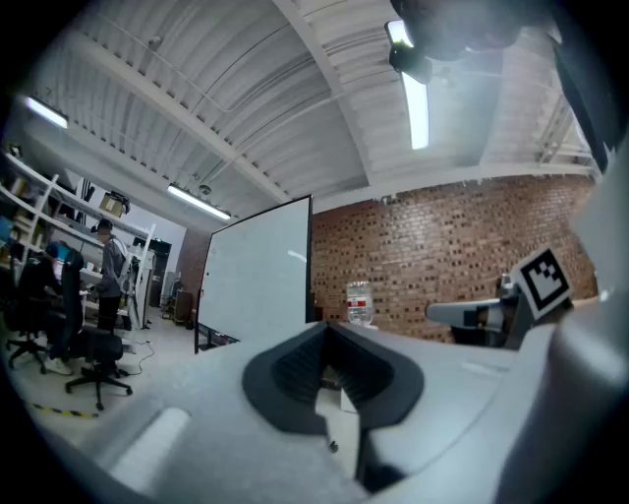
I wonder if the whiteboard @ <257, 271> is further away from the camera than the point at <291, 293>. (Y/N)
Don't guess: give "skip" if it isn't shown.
Y

